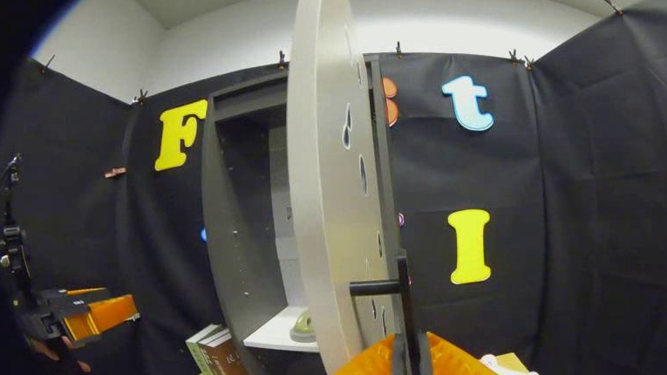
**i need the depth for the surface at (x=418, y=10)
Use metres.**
It's about 1.137 metres away.

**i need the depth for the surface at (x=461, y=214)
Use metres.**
It's about 0.987 metres away.

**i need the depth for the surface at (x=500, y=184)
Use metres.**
It's about 1.005 metres away.

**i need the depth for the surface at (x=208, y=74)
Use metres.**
It's about 1.007 metres away.

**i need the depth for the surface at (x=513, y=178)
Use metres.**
It's about 1.005 metres away.

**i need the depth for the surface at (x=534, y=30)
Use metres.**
It's about 1.144 metres away.

